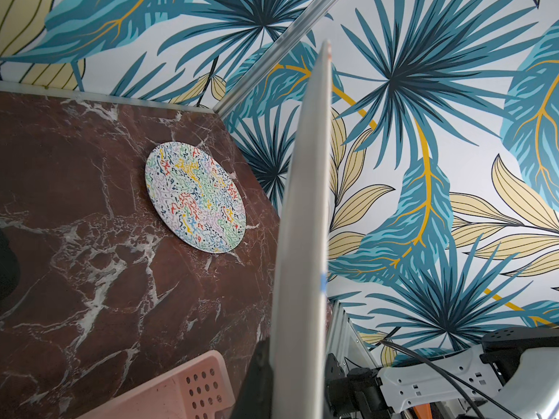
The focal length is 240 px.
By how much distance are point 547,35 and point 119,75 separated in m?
0.871

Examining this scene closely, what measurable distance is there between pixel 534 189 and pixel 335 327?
1.995 ft

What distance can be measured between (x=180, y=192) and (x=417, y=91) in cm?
61.5

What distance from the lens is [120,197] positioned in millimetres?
392

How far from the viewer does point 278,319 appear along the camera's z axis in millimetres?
74

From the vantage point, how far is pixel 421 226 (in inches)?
27.46

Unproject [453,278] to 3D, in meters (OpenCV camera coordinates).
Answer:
(0.502, 0.186, 0.703)

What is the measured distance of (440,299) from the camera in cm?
73.3

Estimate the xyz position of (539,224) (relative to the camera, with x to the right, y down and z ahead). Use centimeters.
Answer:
(63.9, 3.5, 60.0)

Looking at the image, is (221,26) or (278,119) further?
(278,119)

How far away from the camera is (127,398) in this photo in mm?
219

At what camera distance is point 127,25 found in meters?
0.399

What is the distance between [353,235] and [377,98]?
1.240 ft

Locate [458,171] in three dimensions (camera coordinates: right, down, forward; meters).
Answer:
(0.463, -0.093, 0.631)

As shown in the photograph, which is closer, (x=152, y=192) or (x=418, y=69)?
(x=152, y=192)

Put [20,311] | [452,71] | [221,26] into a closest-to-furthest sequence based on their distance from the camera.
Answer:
[20,311] < [221,26] < [452,71]

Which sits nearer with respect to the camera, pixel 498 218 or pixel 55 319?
pixel 55 319

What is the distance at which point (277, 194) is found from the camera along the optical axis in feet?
2.754

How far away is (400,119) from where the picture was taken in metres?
0.649

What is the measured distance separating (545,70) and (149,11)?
0.794m

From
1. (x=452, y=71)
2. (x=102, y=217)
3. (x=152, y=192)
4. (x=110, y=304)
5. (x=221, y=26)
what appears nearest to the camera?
(x=110, y=304)

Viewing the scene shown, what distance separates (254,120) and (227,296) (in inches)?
21.34

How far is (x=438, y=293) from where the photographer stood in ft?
2.391
